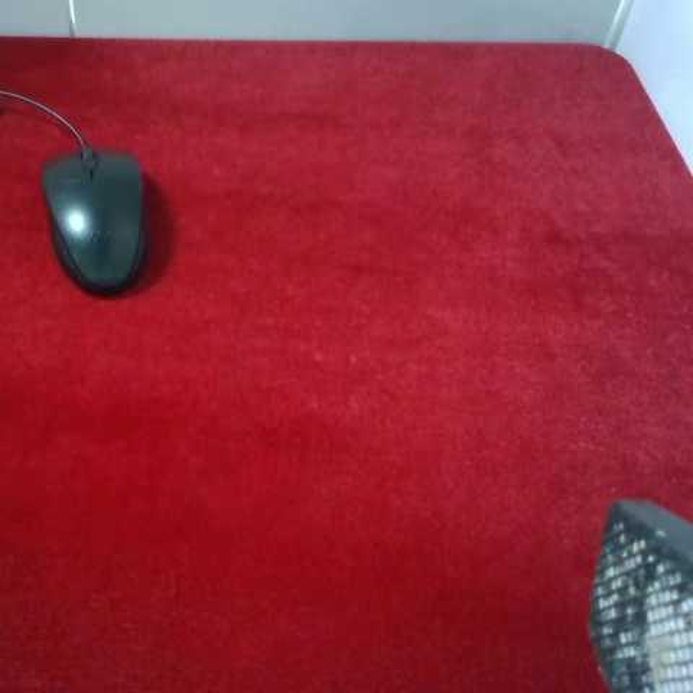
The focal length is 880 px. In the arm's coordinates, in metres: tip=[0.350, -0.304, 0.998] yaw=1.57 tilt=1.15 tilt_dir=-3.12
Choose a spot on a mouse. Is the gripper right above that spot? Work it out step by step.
Mouse: at (94, 188)
Where the gripper would land: below the image
Gap right in the image ~ -0.075 m
Gap up in the image ~ 0.336 m
Image right, in the arm's axes = (cos(yaw), sin(yaw)) = (cos(1.57), sin(1.57)) = (0.001, 1.000)
Image up, in the arm's axes = (-sin(yaw), cos(yaw)) = (-1.000, 0.001)
Move = gap right * image right + gap up * image up = -0.075 * (0.001, 1.000) + 0.336 * (-1.000, 0.001) = (-0.336, -0.075) m
Goal = tip + move = (0.350, -0.304) + (-0.336, -0.075) = (0.014, -0.379) m
Distance to move = sqrt((-0.336)**2 + (-0.075)**2) = 0.344 m
Lined up (within 0.02 m)? 0.344 >= 0.02, so no
